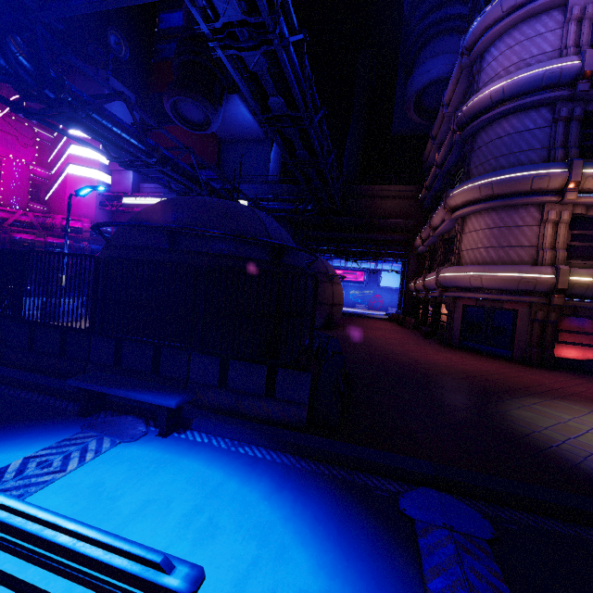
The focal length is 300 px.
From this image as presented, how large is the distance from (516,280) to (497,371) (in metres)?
4.69

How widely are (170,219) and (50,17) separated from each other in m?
5.24

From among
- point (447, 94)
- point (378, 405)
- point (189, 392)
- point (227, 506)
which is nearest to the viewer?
point (227, 506)

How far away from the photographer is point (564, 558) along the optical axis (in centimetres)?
321

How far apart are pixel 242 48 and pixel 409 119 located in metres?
31.4

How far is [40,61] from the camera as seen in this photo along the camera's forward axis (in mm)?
9766

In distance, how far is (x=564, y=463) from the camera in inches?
198

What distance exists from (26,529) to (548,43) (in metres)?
22.7

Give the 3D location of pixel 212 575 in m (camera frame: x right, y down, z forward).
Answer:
(-0.75, 2.49, 2.64)

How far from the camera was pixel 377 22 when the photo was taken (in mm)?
44781

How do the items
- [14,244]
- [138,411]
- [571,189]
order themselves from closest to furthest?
[138,411] → [571,189] → [14,244]

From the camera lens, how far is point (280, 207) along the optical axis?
33.8 metres

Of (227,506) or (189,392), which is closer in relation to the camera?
(227,506)

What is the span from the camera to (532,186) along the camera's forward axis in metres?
13.7

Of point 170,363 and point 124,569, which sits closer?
point 124,569

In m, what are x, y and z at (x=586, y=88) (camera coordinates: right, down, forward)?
(12.65, -9.06, 12.91)

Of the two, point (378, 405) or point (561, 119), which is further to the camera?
point (561, 119)

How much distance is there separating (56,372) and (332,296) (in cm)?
1556

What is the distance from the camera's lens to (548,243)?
45.6 ft

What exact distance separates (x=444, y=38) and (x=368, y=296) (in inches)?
1430

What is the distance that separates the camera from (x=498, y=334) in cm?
1549

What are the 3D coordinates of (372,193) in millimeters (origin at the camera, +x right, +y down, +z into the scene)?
(8564, -11716, 33625)

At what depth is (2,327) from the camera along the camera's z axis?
7.71 metres
